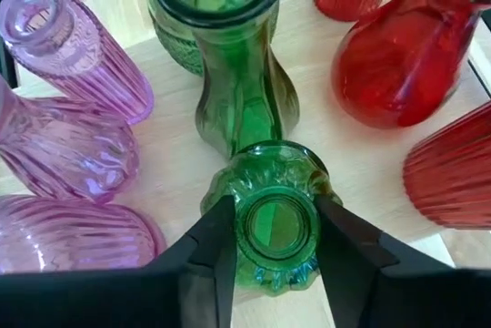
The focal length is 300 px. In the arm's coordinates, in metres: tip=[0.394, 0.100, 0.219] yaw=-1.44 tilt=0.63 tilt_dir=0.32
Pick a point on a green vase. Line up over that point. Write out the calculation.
Green vase: at (275, 227)
Going straight down, the gripper lands at: (269, 212)
Error right in the image ≈ 0.002 m
Error up in the image ≈ -0.005 m
Image right, in the arm's axes = (cos(yaw), sin(yaw)) = (cos(-1.44), sin(-1.44)) = (0.130, -0.991)
Image up, in the arm's axes = (-sin(yaw), cos(yaw)) = (0.991, 0.130)
Move = error right · image right + error up · image up = 0.002 · (0.130, -0.991) + (-0.005) · (0.991, 0.130) = (-0.005, -0.003) m
Goal = tip + move = (0.394, 0.100) + (-0.005, -0.003) = (0.389, 0.097) m
Distance to move = √((-0.005)² + (-0.003)²) = 0.006 m
Lined up before the move (within 0.02 m)? 0.006 < 0.02, so yes
